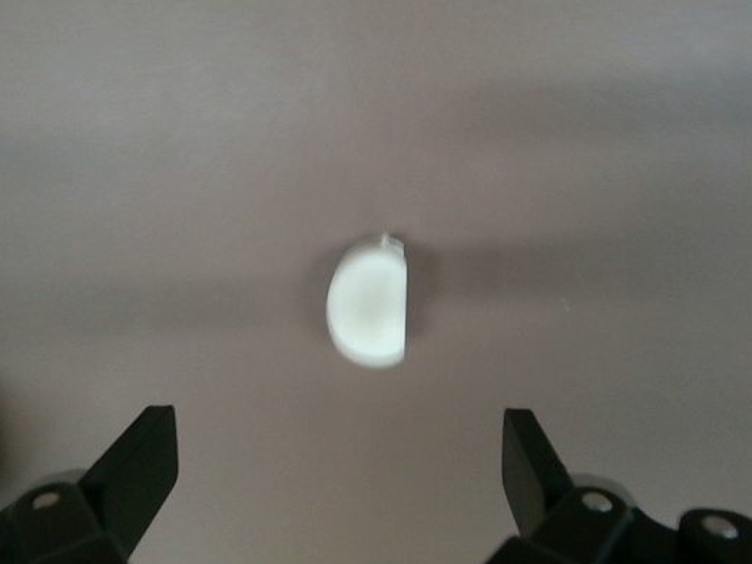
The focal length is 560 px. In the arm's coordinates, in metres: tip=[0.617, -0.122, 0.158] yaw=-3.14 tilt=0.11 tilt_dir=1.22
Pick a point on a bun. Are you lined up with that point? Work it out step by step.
Bun: at (367, 305)
Where the gripper would land: (364, 296)
Offset right in the picture: about 0.002 m
Offset up in the picture: about -0.005 m
Picture right, in the arm's axes = (cos(yaw), sin(yaw)) = (cos(-3.14), sin(-3.14)) = (-1.000, -0.002)
Picture up, in the arm's axes = (-sin(yaw), cos(yaw)) = (0.002, -1.000)
Move = offset right * picture right + offset up * picture up = 0.002 * (-1.000, -0.002) + (-0.005) * (0.002, -1.000) = (-0.002, 0.005) m
Target = tip + move = (0.617, -0.122) + (-0.002, 0.005) = (0.615, -0.117) m
Length of the move = sqrt((-0.002)^2 + 0.005^2) = 0.005 m
Lined up (within 0.02 m)? 0.005 < 0.02, so yes
